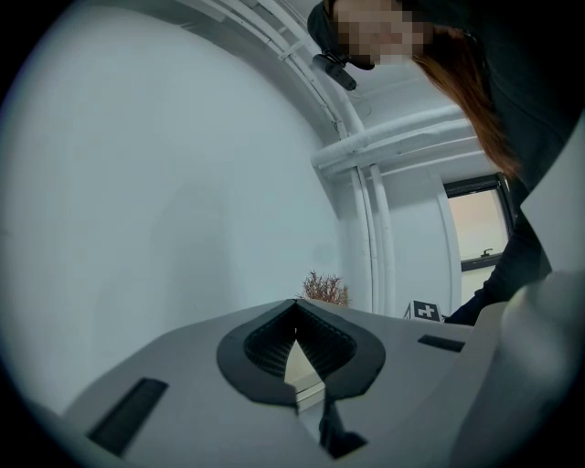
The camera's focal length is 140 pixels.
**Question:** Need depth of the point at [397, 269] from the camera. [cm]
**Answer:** 106.3 cm

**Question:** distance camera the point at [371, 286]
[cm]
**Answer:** 99.9 cm

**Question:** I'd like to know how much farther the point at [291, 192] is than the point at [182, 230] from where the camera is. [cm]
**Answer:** 49.1 cm

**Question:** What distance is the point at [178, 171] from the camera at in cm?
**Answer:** 39.9 cm

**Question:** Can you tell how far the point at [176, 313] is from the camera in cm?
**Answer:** 33.5 cm

